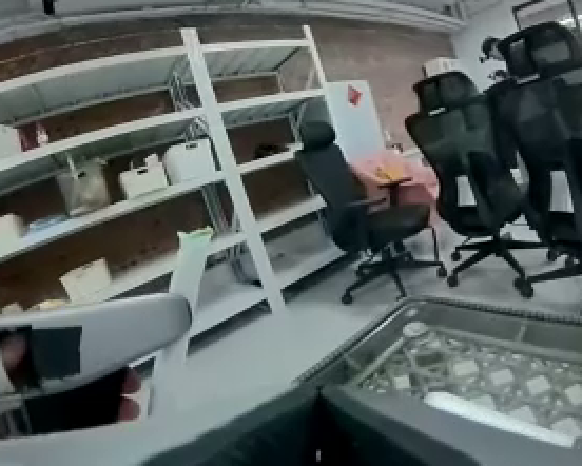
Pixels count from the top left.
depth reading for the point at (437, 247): 2.12 m
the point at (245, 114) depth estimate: 2.43 m
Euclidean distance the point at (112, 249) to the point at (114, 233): 0.13 m
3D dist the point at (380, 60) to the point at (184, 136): 2.74 m
